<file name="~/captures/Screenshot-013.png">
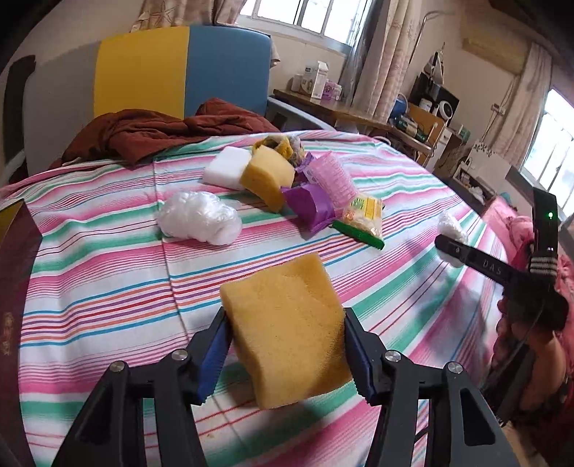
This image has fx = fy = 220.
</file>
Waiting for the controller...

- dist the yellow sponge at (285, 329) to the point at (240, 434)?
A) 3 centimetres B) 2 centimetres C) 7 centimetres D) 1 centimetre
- C)
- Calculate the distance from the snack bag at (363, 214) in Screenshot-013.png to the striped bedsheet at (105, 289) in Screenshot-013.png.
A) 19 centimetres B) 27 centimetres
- B)
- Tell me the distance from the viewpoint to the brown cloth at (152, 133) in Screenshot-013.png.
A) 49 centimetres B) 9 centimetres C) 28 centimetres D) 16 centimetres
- C)
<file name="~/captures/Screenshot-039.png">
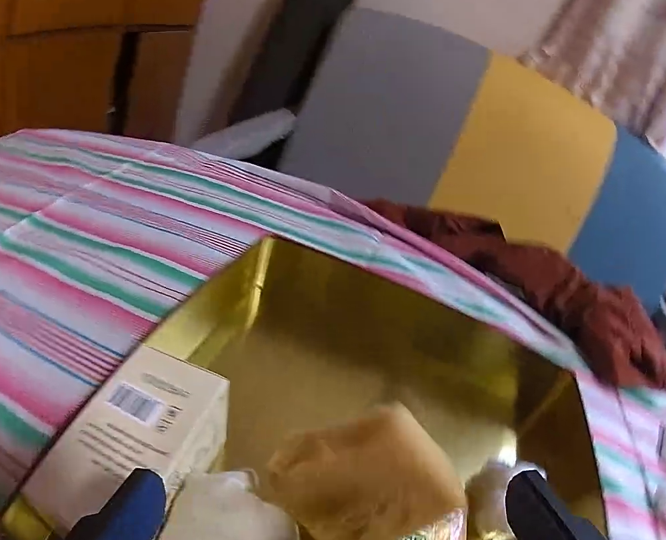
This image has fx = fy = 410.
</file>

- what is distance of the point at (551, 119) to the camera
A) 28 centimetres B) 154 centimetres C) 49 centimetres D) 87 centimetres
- D)
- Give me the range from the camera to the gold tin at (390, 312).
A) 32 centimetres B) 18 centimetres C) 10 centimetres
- A)
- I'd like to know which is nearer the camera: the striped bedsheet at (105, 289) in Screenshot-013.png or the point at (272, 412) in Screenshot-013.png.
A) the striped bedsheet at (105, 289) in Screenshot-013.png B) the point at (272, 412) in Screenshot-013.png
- B)
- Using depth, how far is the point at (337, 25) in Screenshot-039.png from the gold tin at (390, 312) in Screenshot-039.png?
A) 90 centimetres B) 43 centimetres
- A)
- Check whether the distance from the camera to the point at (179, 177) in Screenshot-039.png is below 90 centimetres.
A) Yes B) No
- A)
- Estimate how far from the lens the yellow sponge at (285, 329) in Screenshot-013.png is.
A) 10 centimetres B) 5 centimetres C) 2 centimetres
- A)
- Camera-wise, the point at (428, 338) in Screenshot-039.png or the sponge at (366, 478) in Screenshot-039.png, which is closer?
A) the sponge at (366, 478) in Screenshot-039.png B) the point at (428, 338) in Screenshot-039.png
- A)
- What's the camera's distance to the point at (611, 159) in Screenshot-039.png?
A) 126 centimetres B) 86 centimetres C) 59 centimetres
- B)
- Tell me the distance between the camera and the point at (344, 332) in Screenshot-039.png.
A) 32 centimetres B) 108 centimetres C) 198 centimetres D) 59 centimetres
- A)
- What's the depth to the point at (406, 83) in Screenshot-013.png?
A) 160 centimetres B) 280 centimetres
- A)
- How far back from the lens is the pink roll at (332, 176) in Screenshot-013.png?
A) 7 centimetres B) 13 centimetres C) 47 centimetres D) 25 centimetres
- D)
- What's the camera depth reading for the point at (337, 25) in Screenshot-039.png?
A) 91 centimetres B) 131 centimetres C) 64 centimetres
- A)
